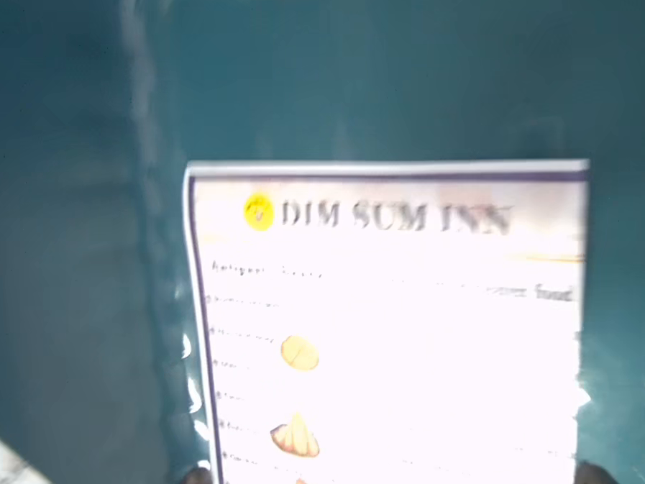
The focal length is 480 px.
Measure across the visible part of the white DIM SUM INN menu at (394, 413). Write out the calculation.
True size ≈ 13.1 cm
Endpoints: (211, 413), (575, 413)
Size in the image = 575 − 211 = 364 px
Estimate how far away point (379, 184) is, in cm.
14.8
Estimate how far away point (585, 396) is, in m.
0.146
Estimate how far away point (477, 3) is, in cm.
13.2
